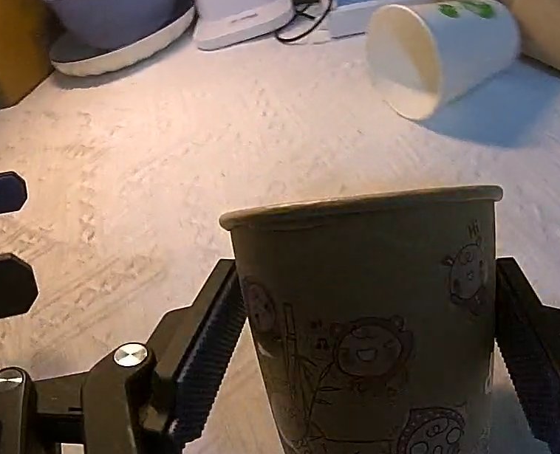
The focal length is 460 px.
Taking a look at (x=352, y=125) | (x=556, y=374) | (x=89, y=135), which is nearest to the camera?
(x=556, y=374)

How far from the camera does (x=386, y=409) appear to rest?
0.084 metres

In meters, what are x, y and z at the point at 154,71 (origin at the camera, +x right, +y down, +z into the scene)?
(-0.119, -0.136, 0.389)

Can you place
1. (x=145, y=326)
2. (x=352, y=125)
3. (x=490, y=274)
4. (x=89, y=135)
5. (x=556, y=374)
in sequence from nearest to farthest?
(x=556, y=374)
(x=490, y=274)
(x=145, y=326)
(x=352, y=125)
(x=89, y=135)

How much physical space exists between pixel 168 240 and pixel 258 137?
0.294 feet

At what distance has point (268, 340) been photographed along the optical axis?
0.095 metres

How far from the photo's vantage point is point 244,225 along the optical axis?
92 millimetres

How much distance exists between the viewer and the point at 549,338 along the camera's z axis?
77mm

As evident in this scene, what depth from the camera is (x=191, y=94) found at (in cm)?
34.4

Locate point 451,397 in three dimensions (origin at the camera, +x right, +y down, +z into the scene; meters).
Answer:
(0.034, 0.037, 0.086)

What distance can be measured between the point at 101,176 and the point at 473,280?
10.61 inches

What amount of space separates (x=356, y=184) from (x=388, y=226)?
6.30 inches

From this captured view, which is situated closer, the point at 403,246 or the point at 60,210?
the point at 403,246

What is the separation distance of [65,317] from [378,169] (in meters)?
0.188

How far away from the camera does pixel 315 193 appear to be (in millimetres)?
238

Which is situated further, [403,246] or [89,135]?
[89,135]

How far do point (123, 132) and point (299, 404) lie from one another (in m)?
0.287

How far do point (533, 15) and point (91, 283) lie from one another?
1.009ft

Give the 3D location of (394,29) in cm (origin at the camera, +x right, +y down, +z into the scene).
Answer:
(6.4, -11.3, 23.7)

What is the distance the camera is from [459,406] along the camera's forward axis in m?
0.087

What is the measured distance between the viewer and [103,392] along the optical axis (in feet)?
0.247

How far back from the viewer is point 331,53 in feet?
1.112

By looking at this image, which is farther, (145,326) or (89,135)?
(89,135)
